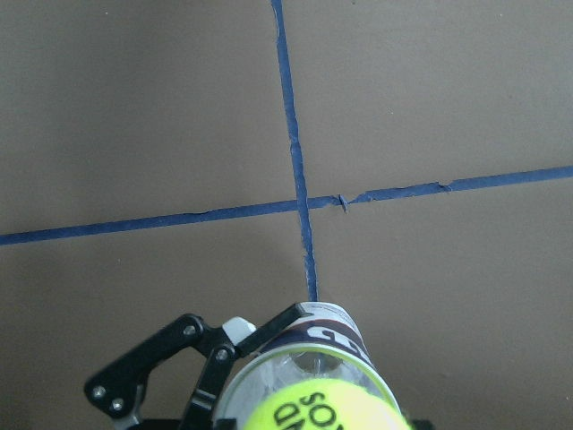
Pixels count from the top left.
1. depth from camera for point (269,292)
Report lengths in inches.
Close to 15.0 inches.
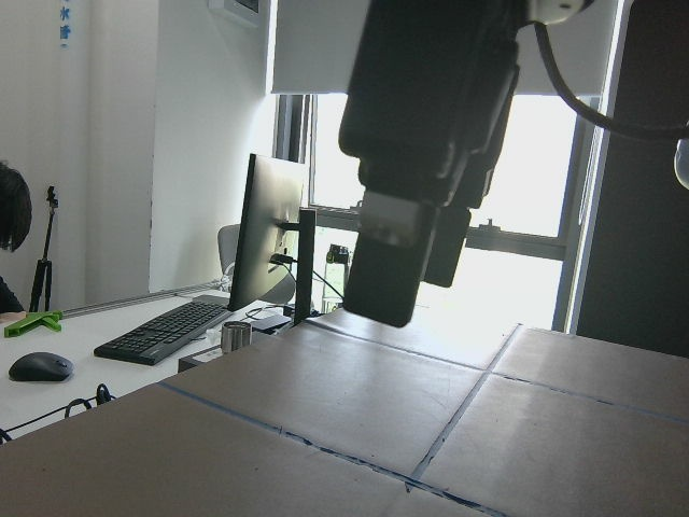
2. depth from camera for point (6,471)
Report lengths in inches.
Close to 19.6 inches.
